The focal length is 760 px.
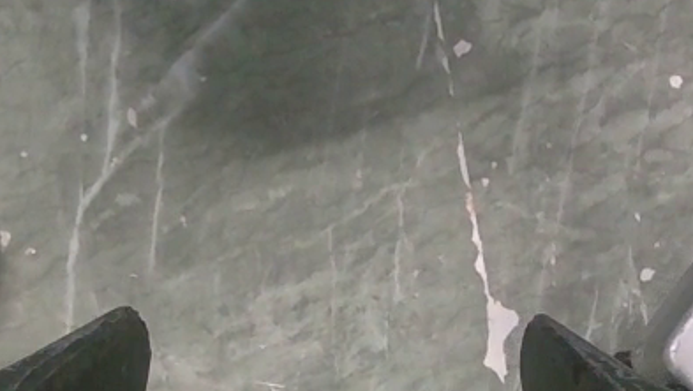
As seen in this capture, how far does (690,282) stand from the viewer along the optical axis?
19.8 cm

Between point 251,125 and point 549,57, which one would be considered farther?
point 549,57

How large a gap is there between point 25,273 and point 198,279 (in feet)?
0.22

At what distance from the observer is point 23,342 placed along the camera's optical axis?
29.6 centimetres

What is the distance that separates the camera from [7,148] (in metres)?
0.29

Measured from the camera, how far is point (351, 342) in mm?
328

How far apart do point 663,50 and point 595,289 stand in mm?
120

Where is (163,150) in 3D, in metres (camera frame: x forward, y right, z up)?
(0.309, -0.074, 0.018)

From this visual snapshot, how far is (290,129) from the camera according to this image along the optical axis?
32.2 cm

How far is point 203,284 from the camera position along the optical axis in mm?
313

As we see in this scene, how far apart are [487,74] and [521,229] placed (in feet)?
0.24

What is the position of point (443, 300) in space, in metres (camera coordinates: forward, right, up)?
(0.339, 0.044, -0.047)

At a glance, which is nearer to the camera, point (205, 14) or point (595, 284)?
point (205, 14)

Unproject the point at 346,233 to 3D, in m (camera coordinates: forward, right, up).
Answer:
(0.328, 0.000, -0.016)

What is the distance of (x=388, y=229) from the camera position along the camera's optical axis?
1.091 ft

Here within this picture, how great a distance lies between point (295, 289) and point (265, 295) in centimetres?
1.3

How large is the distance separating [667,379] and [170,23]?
22.7cm

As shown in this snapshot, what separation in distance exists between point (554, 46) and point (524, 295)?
4.54 inches

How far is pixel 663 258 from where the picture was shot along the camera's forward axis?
36.7 cm

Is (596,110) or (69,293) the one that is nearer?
(69,293)

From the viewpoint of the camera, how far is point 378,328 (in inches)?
13.04

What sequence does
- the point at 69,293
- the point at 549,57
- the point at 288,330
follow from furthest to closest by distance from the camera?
the point at 549,57
the point at 288,330
the point at 69,293

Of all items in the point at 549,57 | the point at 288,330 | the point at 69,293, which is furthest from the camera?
the point at 549,57
